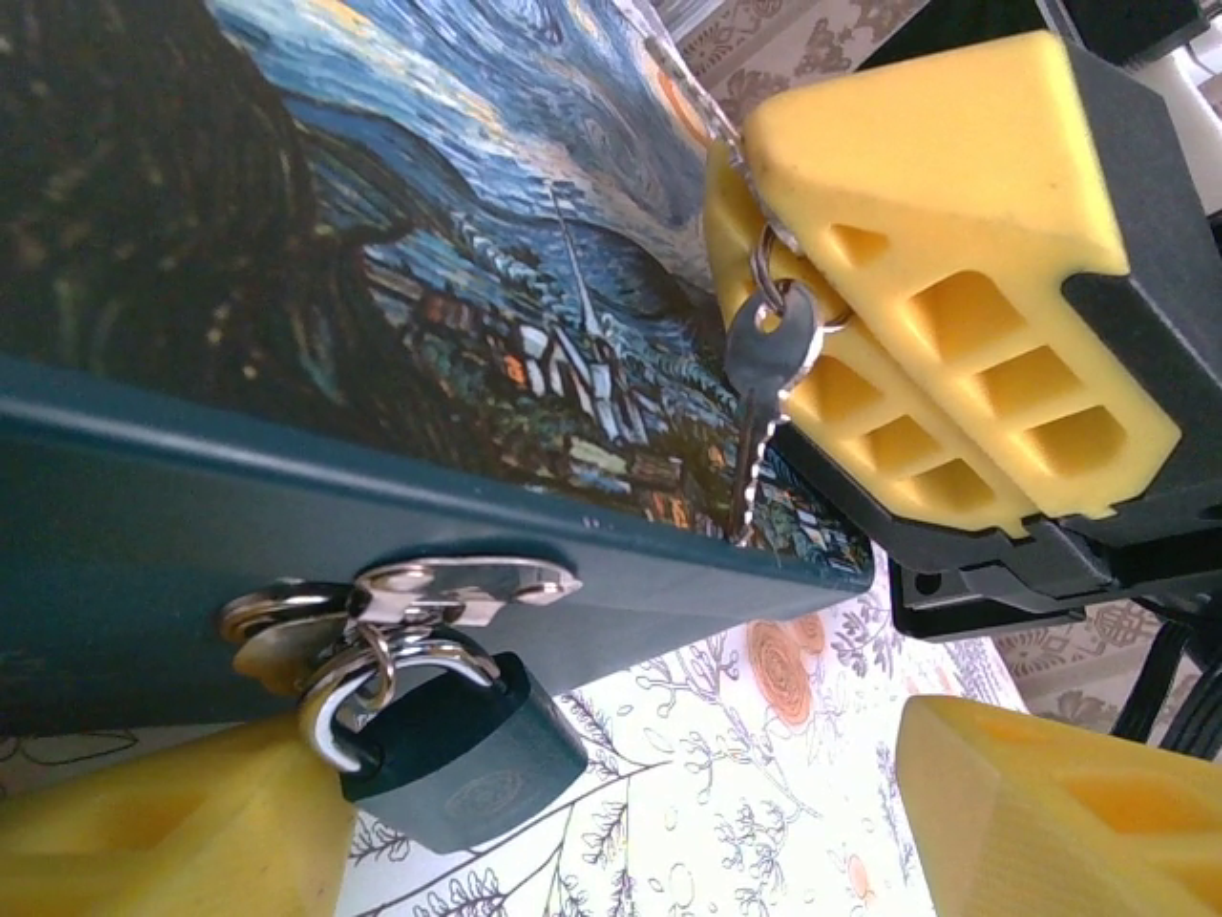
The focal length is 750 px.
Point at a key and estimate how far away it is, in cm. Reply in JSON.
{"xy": [766, 362], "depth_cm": 8.8}
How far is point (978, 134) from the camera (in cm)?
7.6
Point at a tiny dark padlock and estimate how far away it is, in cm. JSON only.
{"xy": [464, 759], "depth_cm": 7.7}
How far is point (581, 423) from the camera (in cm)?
6.9
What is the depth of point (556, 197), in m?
0.087
